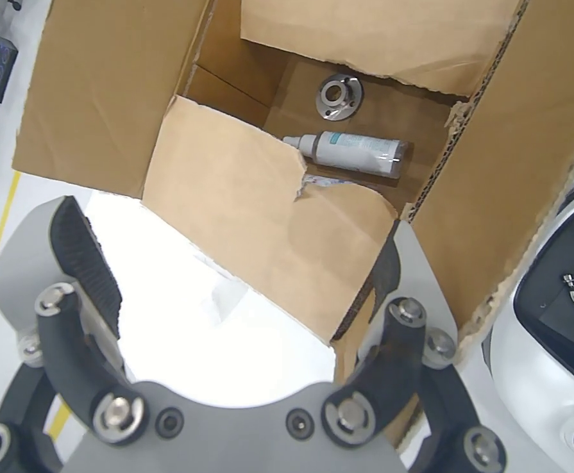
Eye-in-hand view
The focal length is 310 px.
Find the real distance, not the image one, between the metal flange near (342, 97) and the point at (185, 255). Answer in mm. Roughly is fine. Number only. 330
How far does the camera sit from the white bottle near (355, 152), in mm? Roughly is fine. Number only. 331
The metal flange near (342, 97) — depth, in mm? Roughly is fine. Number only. 342
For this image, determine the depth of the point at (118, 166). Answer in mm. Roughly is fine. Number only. 273
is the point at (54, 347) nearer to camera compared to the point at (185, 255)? Yes.
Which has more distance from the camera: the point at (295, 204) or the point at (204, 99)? point at (204, 99)
